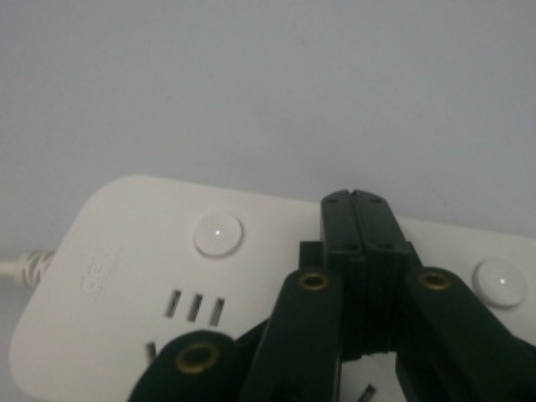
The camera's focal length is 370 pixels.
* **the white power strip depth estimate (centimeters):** 11
